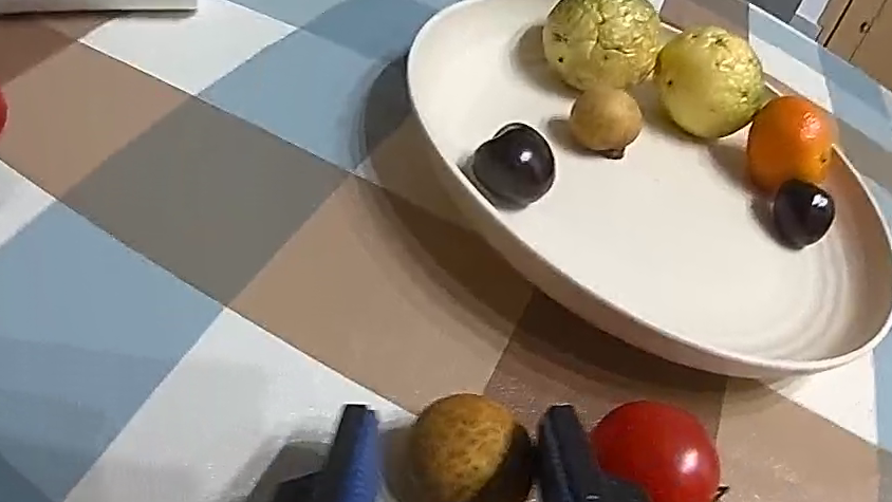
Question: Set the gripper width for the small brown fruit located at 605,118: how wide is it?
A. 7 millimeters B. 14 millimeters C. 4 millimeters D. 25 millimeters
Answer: D

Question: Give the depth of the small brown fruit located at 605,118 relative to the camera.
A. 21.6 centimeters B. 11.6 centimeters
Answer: A

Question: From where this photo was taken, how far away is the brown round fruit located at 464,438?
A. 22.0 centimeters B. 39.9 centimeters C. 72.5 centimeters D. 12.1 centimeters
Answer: D

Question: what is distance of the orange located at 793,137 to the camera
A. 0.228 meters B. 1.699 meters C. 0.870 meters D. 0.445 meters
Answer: A

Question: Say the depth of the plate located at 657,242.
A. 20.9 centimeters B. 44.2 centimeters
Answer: A

